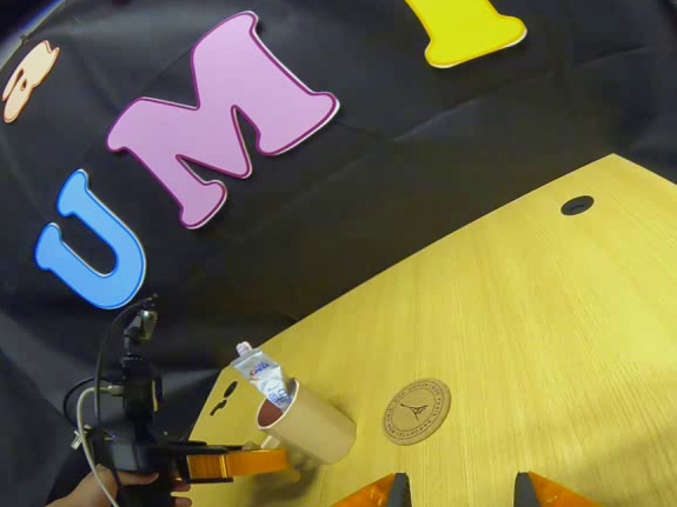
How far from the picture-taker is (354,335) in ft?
2.030

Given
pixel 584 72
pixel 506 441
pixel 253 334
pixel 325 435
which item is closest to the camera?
pixel 506 441

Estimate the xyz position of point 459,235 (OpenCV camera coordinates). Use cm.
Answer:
(21.9, -4.0, 67.3)

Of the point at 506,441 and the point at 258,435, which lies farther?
the point at 258,435

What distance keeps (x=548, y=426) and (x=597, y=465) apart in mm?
62

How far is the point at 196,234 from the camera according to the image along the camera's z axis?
0.736m

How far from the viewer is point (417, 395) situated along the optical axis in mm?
386

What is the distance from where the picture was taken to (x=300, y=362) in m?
0.685

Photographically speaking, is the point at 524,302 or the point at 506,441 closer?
the point at 506,441

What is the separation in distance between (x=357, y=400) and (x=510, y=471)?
0.260m

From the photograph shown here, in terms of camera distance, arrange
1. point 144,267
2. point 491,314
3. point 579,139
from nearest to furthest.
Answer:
1. point 491,314
2. point 579,139
3. point 144,267

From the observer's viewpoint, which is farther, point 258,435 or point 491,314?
point 258,435

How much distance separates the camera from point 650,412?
0.179 m

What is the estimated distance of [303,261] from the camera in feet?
2.527

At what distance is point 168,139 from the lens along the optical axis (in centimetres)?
62.9

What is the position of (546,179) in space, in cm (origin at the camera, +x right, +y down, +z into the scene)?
(36.4, -16.8, 60.9)

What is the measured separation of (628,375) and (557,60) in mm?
558

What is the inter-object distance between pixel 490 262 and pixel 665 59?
531 millimetres

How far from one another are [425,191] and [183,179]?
45.2cm

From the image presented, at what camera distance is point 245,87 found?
57.9 cm

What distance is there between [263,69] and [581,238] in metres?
0.571

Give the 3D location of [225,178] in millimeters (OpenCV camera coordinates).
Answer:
(-213, -159, 669)

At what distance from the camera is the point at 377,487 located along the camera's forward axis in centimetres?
11.9
